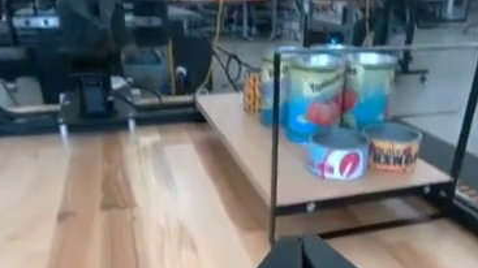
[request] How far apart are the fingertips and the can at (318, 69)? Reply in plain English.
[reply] I estimate 0.412 metres.
